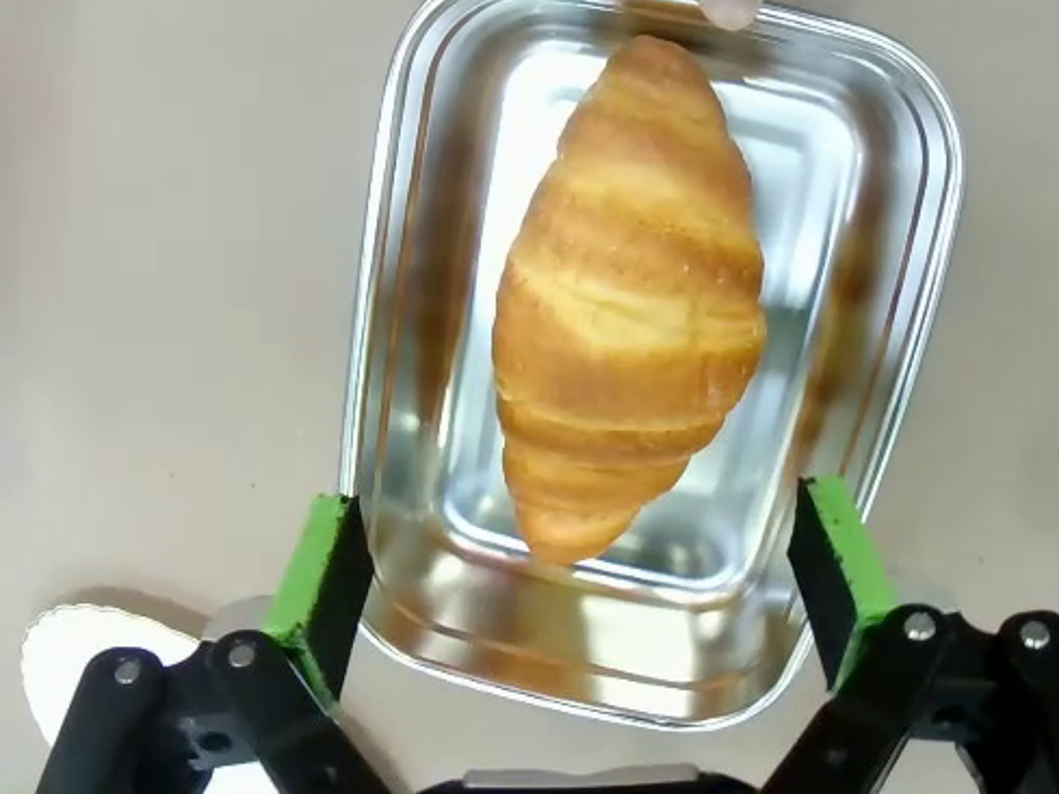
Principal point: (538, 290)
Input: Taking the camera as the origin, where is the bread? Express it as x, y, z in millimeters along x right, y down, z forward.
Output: (20, 3, 178)
